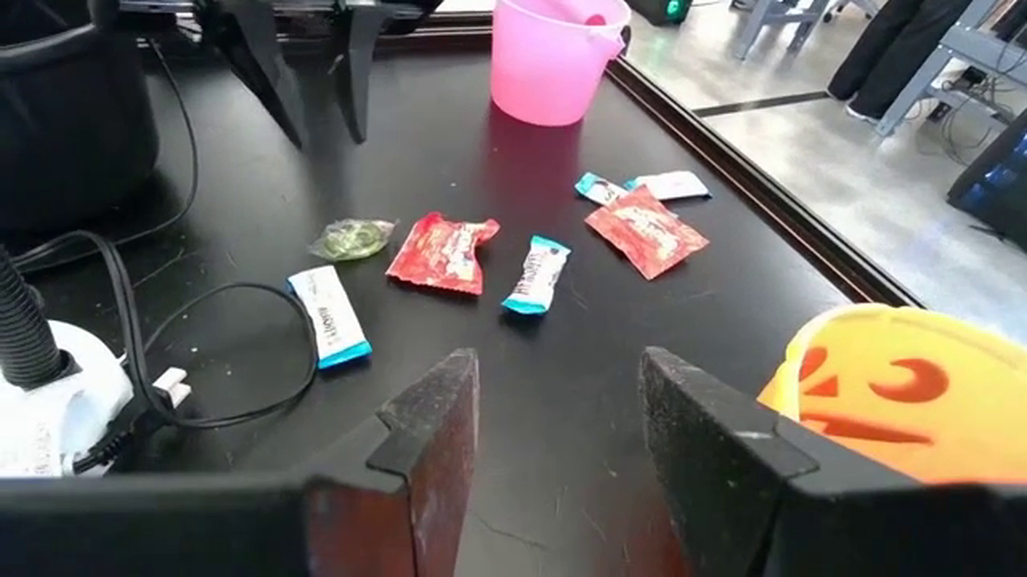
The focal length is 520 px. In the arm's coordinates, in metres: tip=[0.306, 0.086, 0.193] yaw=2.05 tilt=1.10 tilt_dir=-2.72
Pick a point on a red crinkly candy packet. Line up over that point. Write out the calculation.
Red crinkly candy packet: pixel (434, 263)
Spot straight below the gripper: below the picture
Gap right in the picture ≈ -0.047 m
Gap up in the picture ≈ 0.215 m
Picture right, in the arm's axes = (cos(yaw), sin(yaw)) = (cos(2.05), sin(2.05)) = (-0.461, 0.887)
Picture up, in the arm's axes = (-sin(yaw), cos(yaw)) = (-0.887, -0.461)
Move = gap right · picture right + gap up · picture up = -0.047 · (-0.461, 0.887) + 0.215 · (-0.887, -0.461) = (-0.169, -0.141) m
New position = tip + move = (0.306, 0.086) + (-0.169, -0.141) = (0.137, -0.055) m
Distance to move = √((-0.169)² + (-0.141)²) = 0.220 m
Lined up before moving (within 0.02 m)? 0.220 ≥ 0.02, so no
